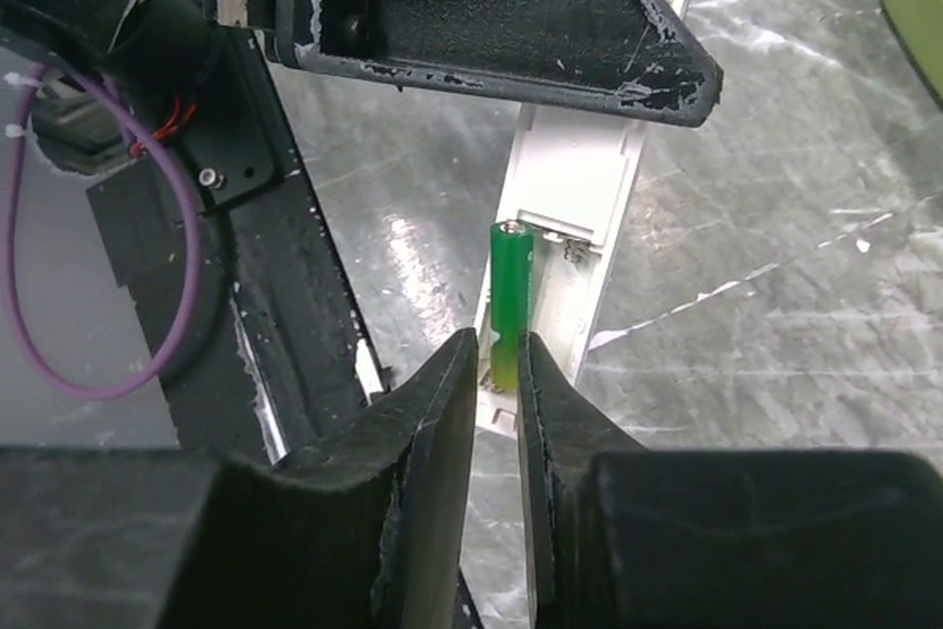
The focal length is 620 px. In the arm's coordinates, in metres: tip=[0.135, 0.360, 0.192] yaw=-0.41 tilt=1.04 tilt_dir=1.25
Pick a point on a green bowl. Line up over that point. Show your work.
Green bowl: pixel (935, 8)
Going straight down, the gripper lands at: (498, 344)
Error right in the picture ≈ 0.168 m
Error up in the picture ≈ 0.147 m
Picture right, in the arm's axes = (cos(yaw), sin(yaw)) = (cos(-0.41), sin(-0.41)) = (0.917, -0.399)
Picture up, in the arm's axes = (-sin(yaw), cos(yaw)) = (0.399, 0.917)
Move = error right × picture right + error up × picture up = 0.168 × (0.917, -0.399) + 0.147 × (0.399, 0.917) = (0.213, 0.068) m
Goal = tip + move = (0.135, 0.360) + (0.213, 0.068) = (0.348, 0.428) m
Length of the move = √(0.213² + 0.068²) = 0.224 m
Lined up before the move (within 0.02 m)? 0.224 ≥ 0.02, so no
